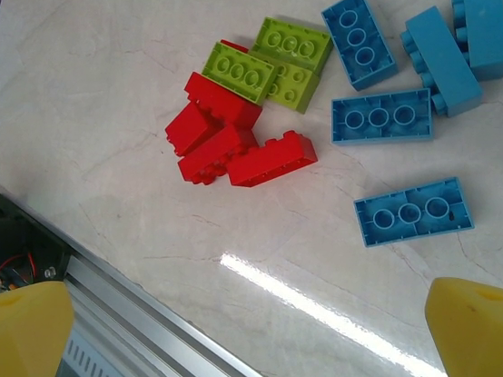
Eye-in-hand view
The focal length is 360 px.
1. From the viewpoint of someone looking back toward the camera, is the lime brick at (242, 74) right of the blue brick at (368, 60)?
Yes
2. From the camera's viewpoint, should the blue brick at (368, 60) be moved left or right to close the sideways gap to the lime brick at (242, 74)?
Left
